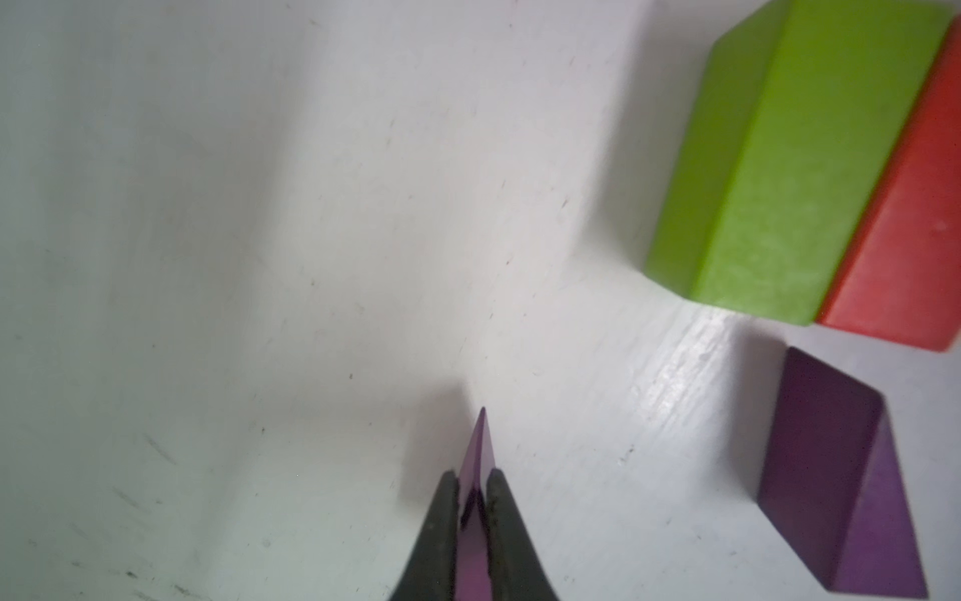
Camera-to-green block range? In inches, please.

~2.6 inches

Determine if the green block is positioned left of the end effector.

No

In the gripper frame, how far must I translate up or down so I'm aligned with the green block? In inches, please.

Up 3.7 inches

